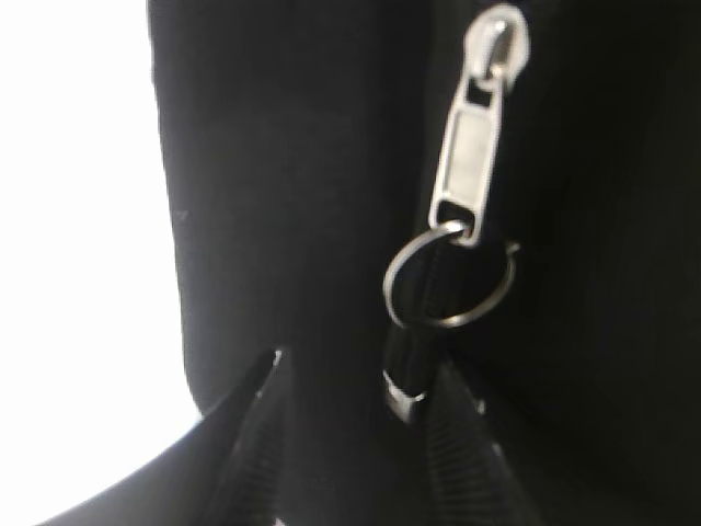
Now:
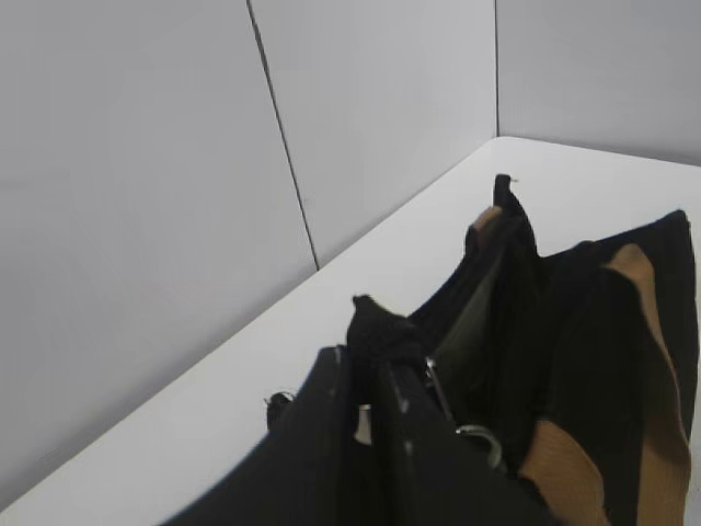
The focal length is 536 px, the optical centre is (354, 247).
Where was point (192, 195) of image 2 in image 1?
out of view
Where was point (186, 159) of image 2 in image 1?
out of view
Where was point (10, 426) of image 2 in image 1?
out of view
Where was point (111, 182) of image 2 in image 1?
out of view
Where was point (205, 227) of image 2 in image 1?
out of view
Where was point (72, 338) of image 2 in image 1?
out of view
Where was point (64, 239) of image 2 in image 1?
out of view
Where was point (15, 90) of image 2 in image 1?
out of view
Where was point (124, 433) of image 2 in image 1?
out of view
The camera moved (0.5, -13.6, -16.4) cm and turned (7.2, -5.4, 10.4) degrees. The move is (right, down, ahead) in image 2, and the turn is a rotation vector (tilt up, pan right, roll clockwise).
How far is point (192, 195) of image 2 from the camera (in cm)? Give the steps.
In image 1: out of view, so can't triangulate
Estimated depth ≈ 49.8 cm
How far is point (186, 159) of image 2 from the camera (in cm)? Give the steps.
In image 1: out of view, so can't triangulate
Estimated depth ≈ 48.4 cm
